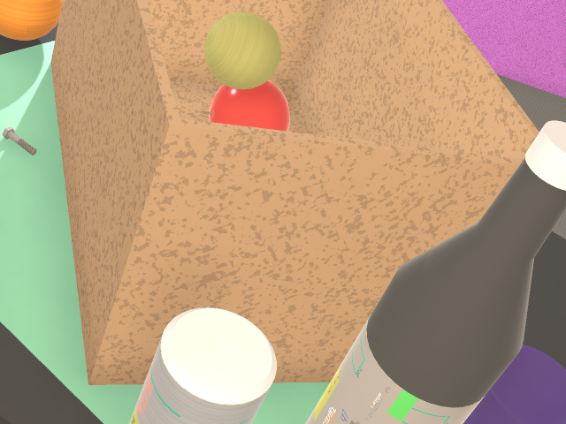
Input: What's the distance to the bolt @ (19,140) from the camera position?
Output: 28.0 in
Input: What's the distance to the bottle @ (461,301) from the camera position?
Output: 16.5 in
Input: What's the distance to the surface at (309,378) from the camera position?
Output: 24.7 in
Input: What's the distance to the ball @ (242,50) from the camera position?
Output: 27.8 in
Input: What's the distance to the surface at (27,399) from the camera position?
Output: 21.3 in
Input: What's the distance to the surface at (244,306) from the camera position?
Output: 21.6 in
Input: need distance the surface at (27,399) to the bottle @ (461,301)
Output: 11.4 in
